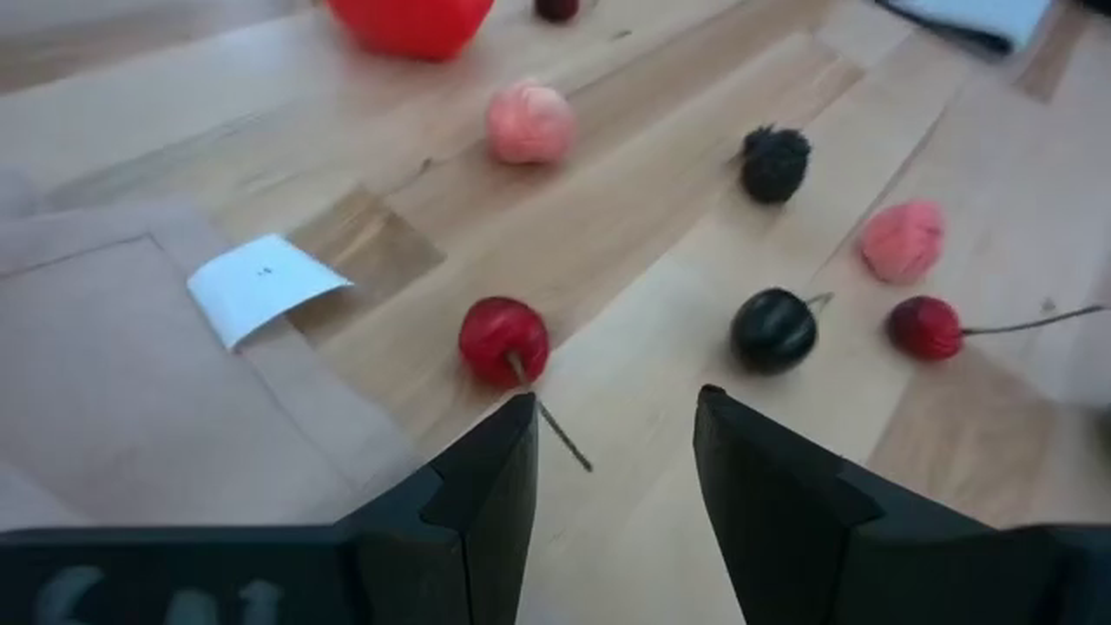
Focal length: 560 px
For the red cherry @ (504,330), the width is 2.5 centimeters.
